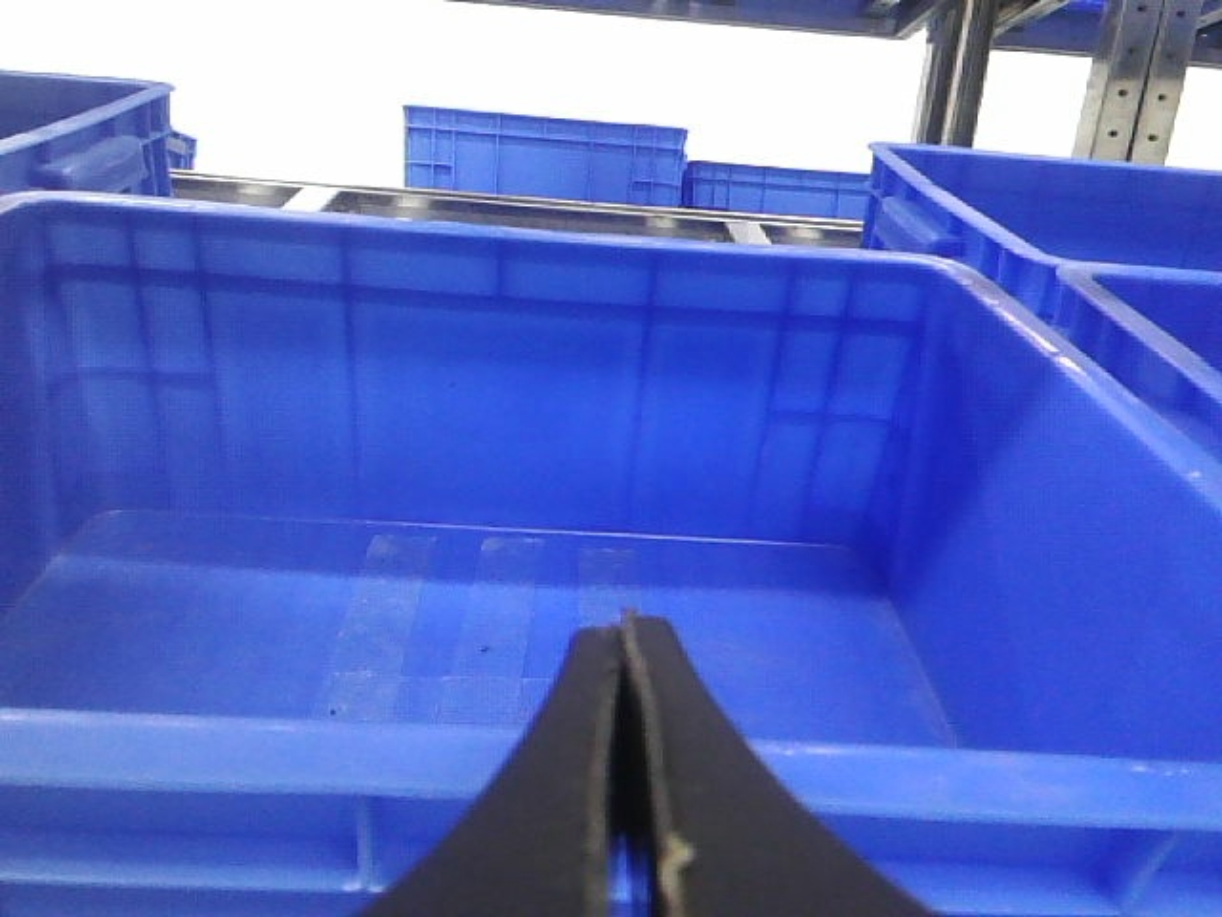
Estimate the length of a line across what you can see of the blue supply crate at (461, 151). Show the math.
Actual span ~ 42.2 cm
Edge pixels: (408, 145), (682, 168)
Span in pixels = sqrt((682 - 408)**2 + (168 - 145)**2) = 275 px
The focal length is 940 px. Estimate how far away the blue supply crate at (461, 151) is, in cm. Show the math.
Distance = focal length * actual span / span in pixels = 940 * 42.2 / 275 = 144.2 cm
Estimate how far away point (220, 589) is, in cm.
43.3
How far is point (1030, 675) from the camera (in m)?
0.334
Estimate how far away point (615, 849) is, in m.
0.083
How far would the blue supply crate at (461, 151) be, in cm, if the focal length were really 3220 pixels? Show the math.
Distance = focal length * actual span / span in pixels = 3220 * 42.2 / 275 = 494.1 cm
